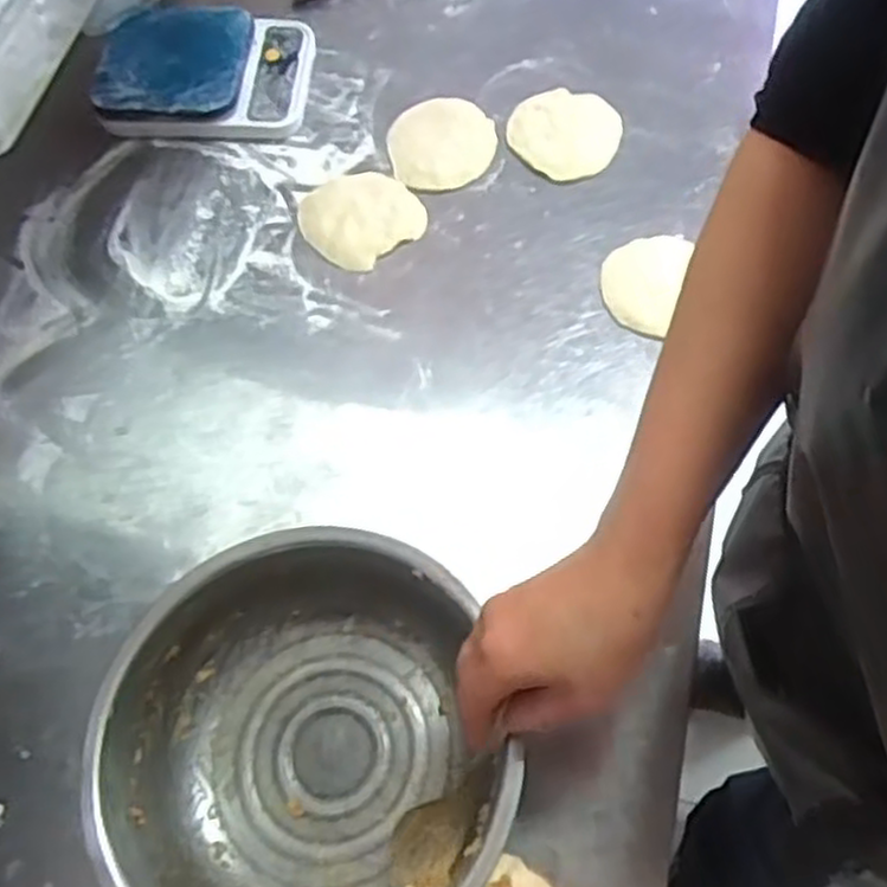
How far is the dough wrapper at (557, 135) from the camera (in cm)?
78.3
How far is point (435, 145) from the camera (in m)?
0.783
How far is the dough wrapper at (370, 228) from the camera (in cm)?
75.3
